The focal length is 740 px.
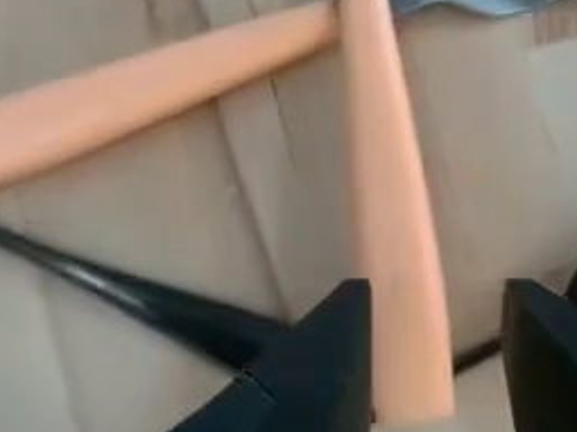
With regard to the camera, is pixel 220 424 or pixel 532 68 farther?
pixel 532 68

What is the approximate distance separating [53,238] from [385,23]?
9.7 centimetres

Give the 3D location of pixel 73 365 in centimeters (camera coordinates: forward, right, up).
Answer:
(18.8, -5.1, -3.6)

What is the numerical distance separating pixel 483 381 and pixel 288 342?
0.355 ft

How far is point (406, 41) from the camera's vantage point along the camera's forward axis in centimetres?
18.8

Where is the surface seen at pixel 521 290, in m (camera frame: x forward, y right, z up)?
(0.100, 0.033, -0.010)

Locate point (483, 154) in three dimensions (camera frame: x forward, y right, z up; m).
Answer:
(0.184, 0.050, 0.016)

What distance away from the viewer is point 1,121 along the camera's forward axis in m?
0.185

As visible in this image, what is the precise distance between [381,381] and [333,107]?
69mm

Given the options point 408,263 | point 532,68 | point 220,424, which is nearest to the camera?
point 220,424

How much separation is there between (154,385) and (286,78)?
0.082m

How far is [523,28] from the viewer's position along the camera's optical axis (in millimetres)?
186

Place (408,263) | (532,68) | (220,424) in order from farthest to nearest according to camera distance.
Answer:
(532,68), (408,263), (220,424)

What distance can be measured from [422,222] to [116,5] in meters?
0.098

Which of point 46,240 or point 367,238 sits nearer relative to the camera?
point 367,238

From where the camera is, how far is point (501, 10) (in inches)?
7.27

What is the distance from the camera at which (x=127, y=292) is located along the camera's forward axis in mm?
188

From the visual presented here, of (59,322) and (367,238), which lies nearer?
(367,238)

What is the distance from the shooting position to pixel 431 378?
0.162m

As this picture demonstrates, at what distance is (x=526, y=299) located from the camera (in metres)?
0.095

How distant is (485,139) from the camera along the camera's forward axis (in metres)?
0.184

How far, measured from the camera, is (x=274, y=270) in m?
0.186

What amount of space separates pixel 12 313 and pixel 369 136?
0.098 meters
